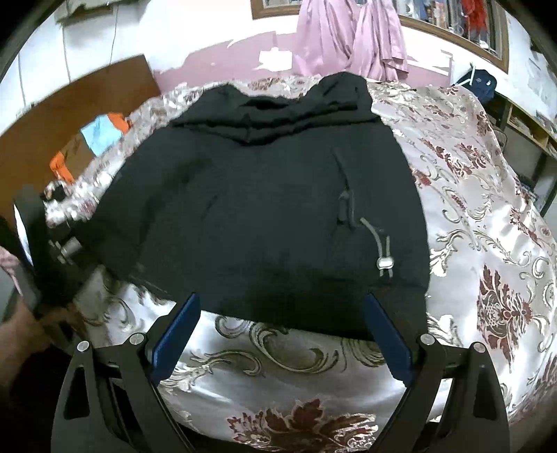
pixel of the large black hooded jacket: (264, 209)
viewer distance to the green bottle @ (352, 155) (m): Not in the image.
pixel (311, 313)–pixel (358, 200) distance (m): 0.133
more distant of pixel (422, 210) / pixel (379, 278): pixel (422, 210)
